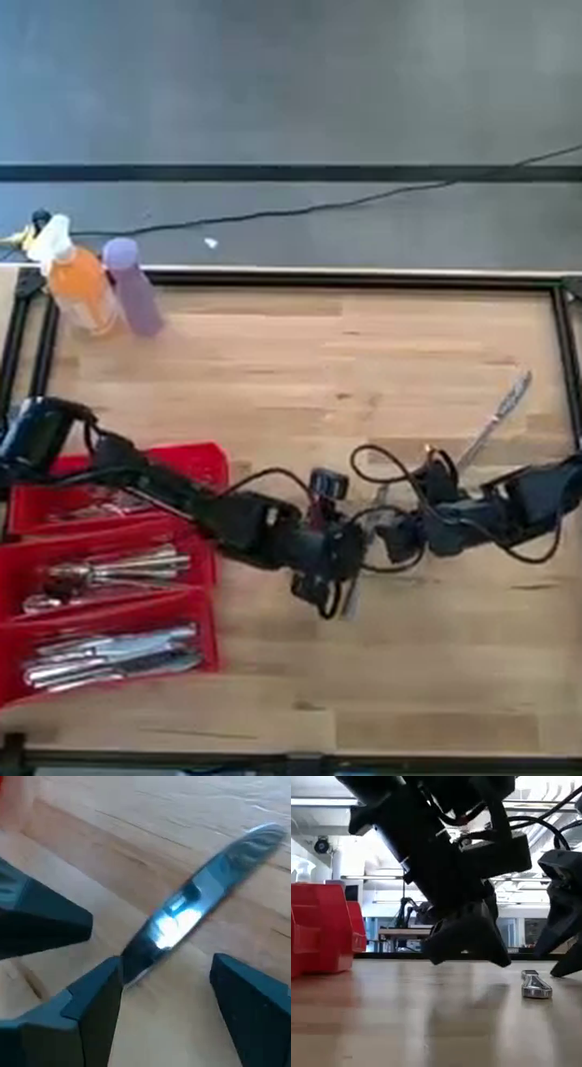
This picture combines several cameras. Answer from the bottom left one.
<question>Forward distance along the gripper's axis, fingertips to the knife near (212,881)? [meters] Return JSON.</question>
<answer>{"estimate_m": 0.015}</answer>
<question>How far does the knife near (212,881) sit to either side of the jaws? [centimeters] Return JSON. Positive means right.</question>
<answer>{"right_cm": 1.8}</answer>
